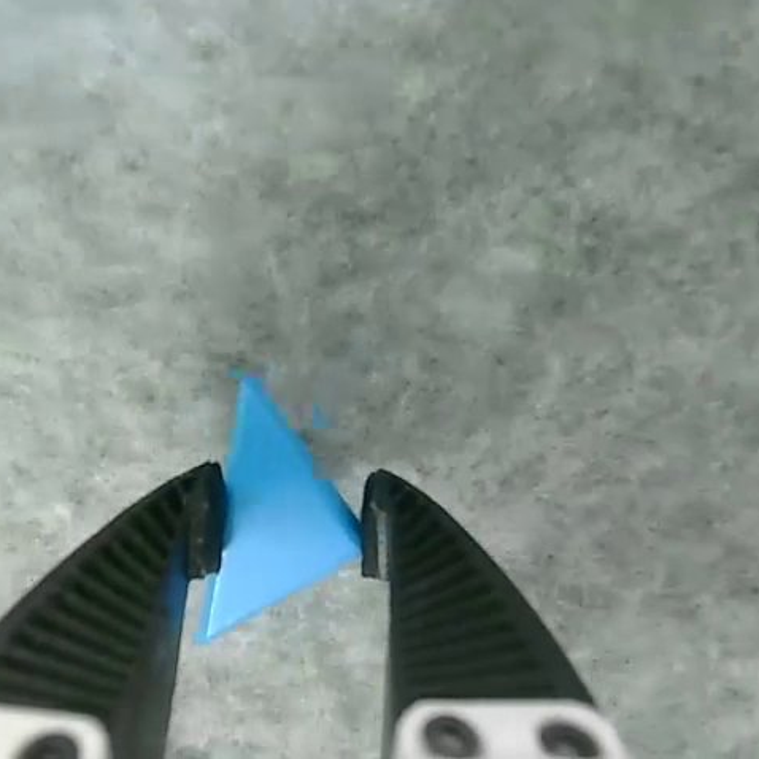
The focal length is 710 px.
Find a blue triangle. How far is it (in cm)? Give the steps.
Pixel: (273, 505)
Edges: (227, 508), (357, 529)
Apparent span = √((357 − 227)² + (529 − 508)²) = 132 px
True span ≈ 2.2 cm
Distance from the camera = focal length × true span ÷ apparent span = 710 × 2.2 ÷ 132 = 11.8 cm
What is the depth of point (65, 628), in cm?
8.8
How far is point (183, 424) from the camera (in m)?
0.131
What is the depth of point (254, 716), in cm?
15.2
